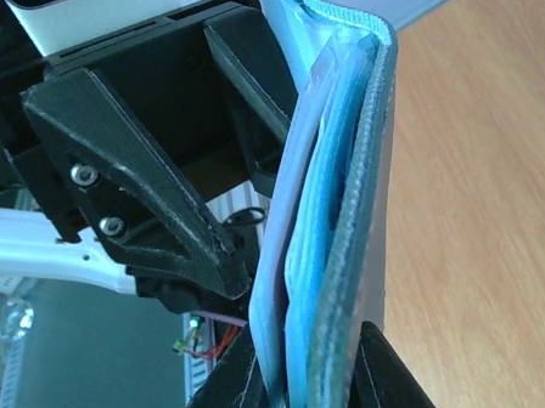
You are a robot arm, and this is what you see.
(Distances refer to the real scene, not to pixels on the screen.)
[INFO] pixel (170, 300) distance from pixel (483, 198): 30.6 centimeters
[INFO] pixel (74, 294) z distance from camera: 75.7 centimeters
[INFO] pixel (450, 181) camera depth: 45.6 centimeters
